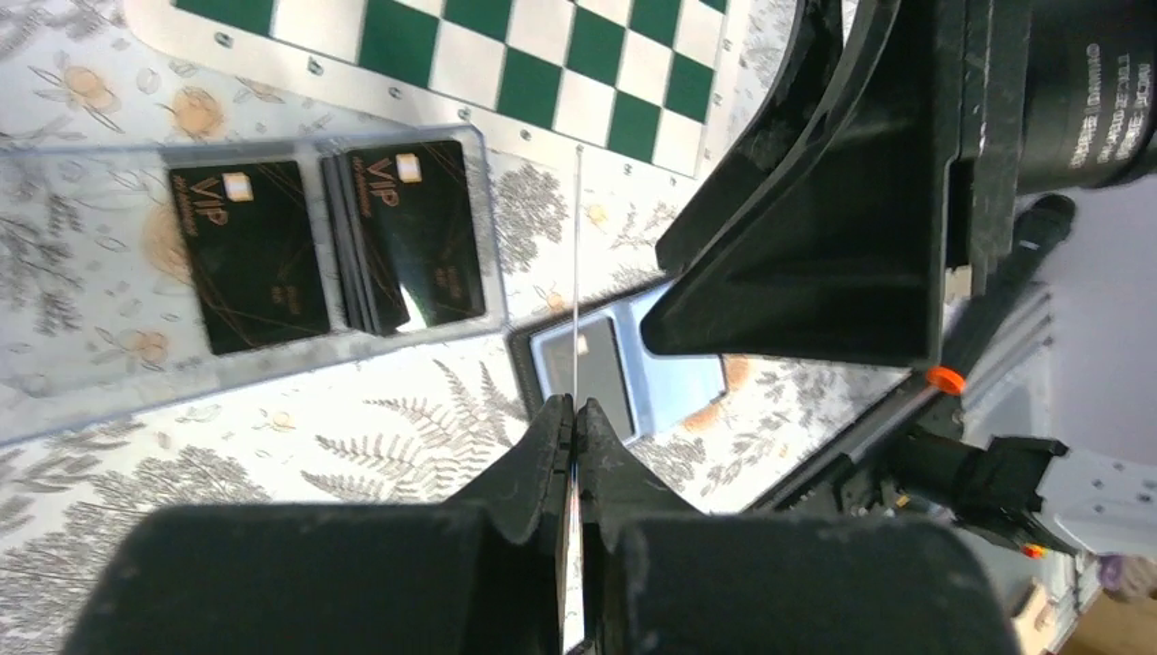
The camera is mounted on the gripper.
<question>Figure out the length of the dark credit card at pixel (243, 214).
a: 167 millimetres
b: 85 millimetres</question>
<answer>b</answer>
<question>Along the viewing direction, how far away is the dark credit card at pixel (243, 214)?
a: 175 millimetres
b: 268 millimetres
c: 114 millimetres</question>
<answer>b</answer>
